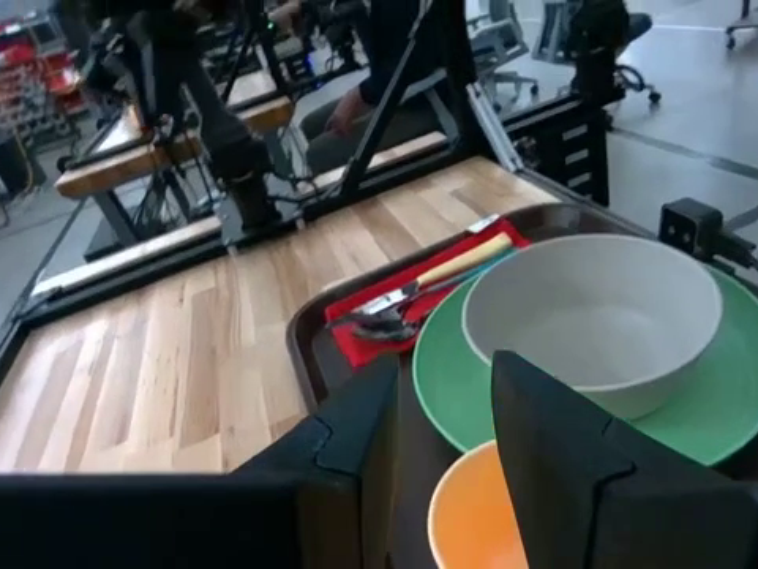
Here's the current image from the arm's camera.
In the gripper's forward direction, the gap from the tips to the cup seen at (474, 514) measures 11.1 cm.
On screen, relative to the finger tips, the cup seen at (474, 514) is lower.
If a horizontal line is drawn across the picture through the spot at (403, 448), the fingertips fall above it.
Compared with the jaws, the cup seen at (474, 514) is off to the right.
